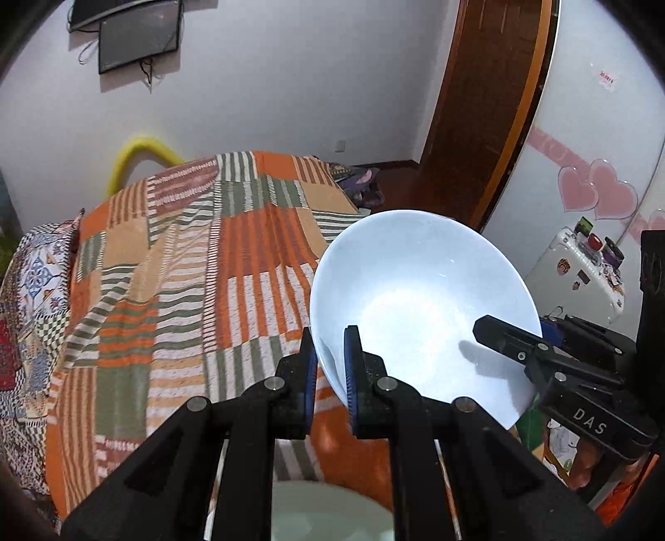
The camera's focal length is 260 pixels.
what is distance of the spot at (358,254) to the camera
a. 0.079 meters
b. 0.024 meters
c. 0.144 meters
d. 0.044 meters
c.
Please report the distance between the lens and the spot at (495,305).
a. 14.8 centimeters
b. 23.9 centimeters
a.
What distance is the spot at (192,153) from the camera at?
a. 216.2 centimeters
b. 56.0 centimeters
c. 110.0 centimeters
c.
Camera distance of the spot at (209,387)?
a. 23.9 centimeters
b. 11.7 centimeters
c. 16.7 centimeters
a.
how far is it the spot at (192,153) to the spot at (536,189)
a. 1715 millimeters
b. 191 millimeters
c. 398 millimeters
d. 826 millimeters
a.
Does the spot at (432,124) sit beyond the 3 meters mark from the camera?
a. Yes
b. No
b.
